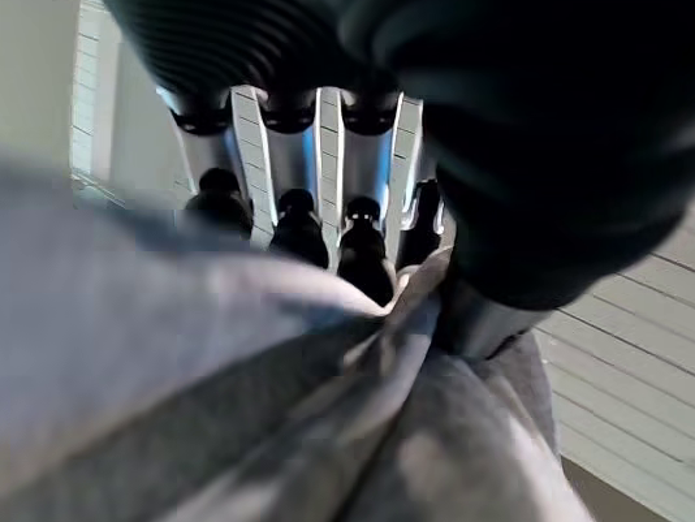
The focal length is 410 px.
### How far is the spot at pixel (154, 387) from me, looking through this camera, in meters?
0.064m

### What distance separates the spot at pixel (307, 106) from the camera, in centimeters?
12.0cm

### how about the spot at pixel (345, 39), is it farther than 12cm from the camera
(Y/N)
N

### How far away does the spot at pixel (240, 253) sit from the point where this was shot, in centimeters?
8.3cm

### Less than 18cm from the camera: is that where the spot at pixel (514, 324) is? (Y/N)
Y

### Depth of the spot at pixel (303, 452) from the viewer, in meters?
0.061m

